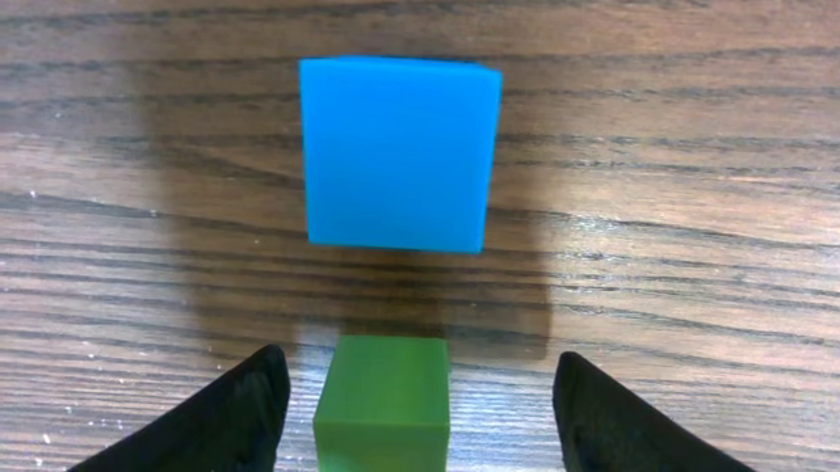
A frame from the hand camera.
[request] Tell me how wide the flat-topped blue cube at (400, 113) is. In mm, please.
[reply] Around 26 millimeters, I'd say.
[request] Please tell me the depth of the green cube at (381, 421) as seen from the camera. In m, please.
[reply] Estimated at 0.079 meters.
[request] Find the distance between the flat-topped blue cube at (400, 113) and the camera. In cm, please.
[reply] 5.8 centimeters.
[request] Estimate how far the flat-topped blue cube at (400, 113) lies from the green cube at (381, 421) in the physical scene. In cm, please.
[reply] Roughly 5.5 centimeters.
